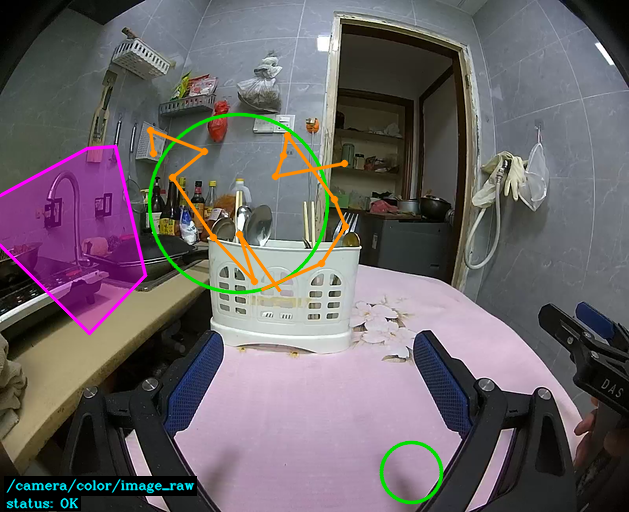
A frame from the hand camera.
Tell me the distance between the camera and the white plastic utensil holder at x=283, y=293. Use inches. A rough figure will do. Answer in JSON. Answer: {"answer_in": 10}
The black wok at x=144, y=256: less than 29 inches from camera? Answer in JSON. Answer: {"answer": true}
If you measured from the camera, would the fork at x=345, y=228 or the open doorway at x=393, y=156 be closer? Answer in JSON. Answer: {"answer": "fork"}
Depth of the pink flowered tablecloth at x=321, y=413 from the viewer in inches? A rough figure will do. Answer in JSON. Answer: {"answer_in": 7}
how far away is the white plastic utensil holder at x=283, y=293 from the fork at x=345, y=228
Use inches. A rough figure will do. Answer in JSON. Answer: {"answer_in": 5}
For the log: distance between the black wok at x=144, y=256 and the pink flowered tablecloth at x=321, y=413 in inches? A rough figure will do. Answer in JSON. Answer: {"answer_in": 21}
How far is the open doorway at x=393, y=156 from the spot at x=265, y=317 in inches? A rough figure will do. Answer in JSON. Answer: {"answer_in": 92}
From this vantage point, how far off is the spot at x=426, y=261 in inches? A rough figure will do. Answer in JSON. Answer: {"answer_in": 55}
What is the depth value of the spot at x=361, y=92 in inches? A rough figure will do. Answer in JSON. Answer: {"answer_in": 74}
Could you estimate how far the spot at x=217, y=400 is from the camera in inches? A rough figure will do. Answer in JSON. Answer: {"answer_in": 7}
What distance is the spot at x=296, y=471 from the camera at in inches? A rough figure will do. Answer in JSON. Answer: {"answer_in": 5}
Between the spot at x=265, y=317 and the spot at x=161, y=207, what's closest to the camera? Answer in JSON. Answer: {"answer": "spot at x=265, y=317"}
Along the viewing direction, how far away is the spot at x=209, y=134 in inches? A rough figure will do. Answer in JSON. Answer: {"answer_in": 33}
